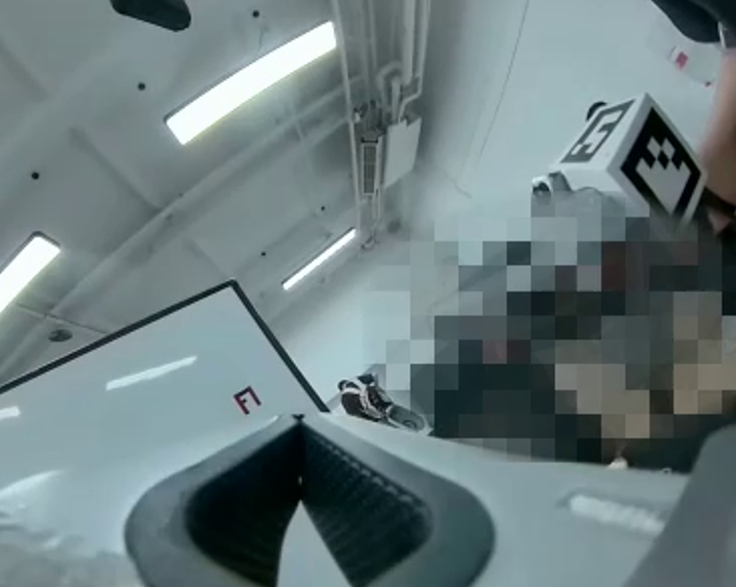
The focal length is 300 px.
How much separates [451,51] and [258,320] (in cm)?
308.2

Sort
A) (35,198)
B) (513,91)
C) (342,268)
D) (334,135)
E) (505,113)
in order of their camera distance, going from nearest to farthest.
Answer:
(35,198)
(513,91)
(505,113)
(334,135)
(342,268)

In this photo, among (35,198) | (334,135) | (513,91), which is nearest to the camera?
(35,198)

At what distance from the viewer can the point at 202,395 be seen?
0.638 m

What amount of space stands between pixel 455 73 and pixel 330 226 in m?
2.706

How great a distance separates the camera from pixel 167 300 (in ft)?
10.609

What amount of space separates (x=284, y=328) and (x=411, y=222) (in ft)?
9.363

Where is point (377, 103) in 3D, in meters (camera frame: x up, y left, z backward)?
(1.979, -0.180, -2.877)

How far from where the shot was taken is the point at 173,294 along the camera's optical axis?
3234mm

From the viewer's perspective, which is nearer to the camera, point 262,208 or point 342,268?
point 262,208

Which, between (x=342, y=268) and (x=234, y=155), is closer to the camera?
(x=234, y=155)

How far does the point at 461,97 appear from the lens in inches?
110.24

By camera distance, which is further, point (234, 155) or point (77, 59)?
point (234, 155)

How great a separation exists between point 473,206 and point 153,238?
3.853 metres

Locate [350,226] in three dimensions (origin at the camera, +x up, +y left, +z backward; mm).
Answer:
(1099, 258, -4912)

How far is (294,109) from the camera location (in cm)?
257.3

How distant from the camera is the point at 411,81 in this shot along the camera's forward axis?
245.6cm

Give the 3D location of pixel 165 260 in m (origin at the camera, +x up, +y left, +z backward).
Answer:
(0.324, 2.155, -2.764)

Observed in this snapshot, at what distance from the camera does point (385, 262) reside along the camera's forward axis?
17.875 feet

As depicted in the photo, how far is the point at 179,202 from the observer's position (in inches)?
91.53

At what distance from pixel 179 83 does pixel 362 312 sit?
4.217 meters

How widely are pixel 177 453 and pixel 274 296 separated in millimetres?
4574

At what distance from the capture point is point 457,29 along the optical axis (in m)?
2.192
